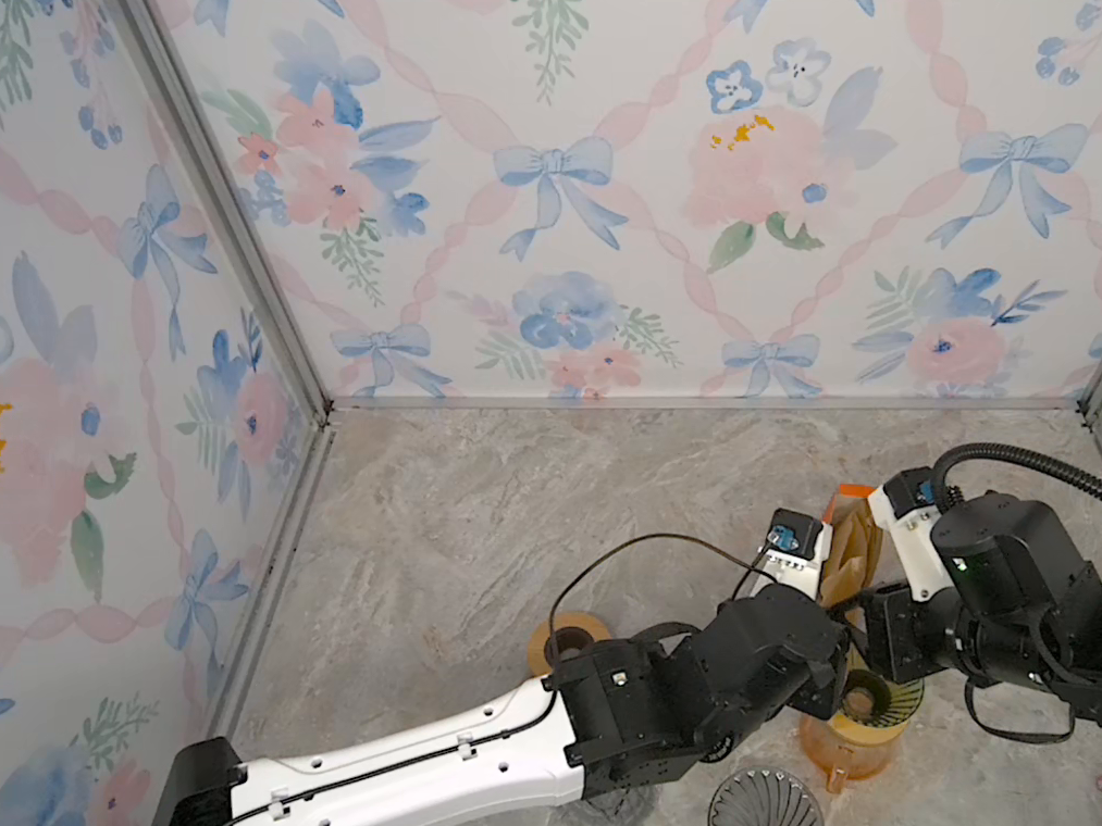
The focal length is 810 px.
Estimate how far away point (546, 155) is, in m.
0.991
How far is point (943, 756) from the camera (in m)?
0.903
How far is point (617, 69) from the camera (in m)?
0.919
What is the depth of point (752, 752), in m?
0.903
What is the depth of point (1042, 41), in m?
0.893
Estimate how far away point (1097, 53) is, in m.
0.896
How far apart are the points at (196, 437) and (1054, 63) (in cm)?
108.0
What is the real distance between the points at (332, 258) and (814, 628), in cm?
89.4
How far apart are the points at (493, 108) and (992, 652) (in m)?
0.808
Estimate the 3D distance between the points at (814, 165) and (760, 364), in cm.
32.4
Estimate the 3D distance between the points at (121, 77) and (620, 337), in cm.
65.0
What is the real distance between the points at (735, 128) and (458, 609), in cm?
67.4
